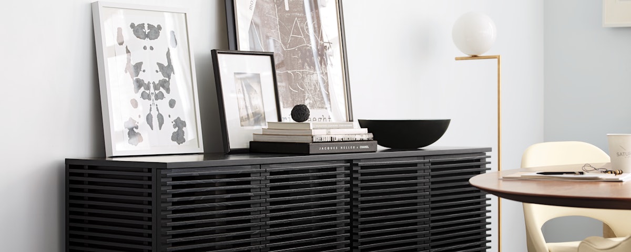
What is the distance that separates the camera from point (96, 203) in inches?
72.2

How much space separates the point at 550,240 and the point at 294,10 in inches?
96.9

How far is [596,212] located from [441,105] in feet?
3.64

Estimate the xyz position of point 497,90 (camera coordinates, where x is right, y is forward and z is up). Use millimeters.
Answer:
(952, 3307, 186)

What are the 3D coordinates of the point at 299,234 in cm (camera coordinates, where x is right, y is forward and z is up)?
(-5, 199, -34)

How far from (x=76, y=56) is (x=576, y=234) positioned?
314 centimetres

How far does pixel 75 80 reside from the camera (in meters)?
1.98

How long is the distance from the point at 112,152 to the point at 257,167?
18.1 inches

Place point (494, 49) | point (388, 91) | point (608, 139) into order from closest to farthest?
1. point (608, 139)
2. point (388, 91)
3. point (494, 49)

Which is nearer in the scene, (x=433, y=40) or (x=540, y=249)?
(x=540, y=249)

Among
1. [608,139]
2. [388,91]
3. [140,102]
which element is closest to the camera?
[608,139]

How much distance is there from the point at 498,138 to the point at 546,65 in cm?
99

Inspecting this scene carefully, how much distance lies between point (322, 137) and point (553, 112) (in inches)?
91.7

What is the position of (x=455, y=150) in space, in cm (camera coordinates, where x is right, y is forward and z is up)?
(53, 241, -10)

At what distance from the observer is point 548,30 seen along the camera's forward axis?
3934mm

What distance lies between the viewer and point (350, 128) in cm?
225

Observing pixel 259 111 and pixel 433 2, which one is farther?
pixel 433 2

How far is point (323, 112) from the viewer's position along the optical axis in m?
2.59

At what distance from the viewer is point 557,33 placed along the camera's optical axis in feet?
12.8

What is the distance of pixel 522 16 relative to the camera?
12.5 feet

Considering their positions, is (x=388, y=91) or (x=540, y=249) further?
(x=388, y=91)

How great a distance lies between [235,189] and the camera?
185 cm

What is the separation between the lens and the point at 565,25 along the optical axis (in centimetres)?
387
